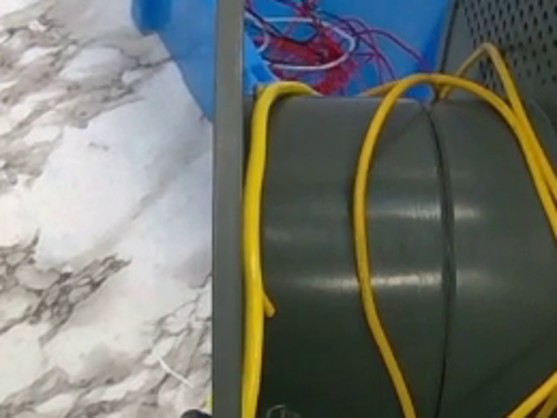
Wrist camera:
depth of the spot at pixel 3,384 (m)	0.516
the spot at pixel 202,116 depth (from camera) (m)	0.629
estimated depth of the spot at pixel 178,243 (m)	0.579
deeper object, the spot at pixel 159,367 vs the spot at pixel 294,20	spot at pixel 294,20
camera depth of the spot at pixel 343,193 (m)	0.164
the spot at pixel 483,365 depth (from camera) (m)	0.159
